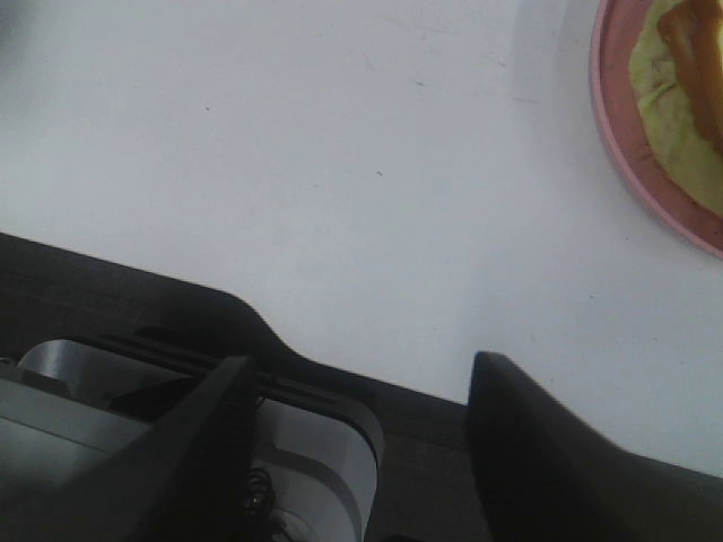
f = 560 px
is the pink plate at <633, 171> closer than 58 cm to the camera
yes
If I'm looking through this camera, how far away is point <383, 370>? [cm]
31.0 cm
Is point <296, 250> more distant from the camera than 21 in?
no
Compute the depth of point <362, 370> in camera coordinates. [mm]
311 mm
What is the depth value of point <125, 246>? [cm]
33.3 cm
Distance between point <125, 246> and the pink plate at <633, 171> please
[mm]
280 mm
